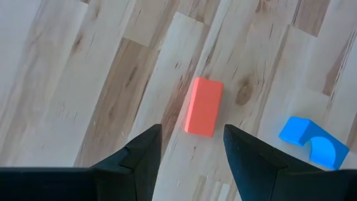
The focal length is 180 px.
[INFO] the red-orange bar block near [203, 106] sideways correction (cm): right by 1.5
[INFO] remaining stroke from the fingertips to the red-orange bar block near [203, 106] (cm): 8.2
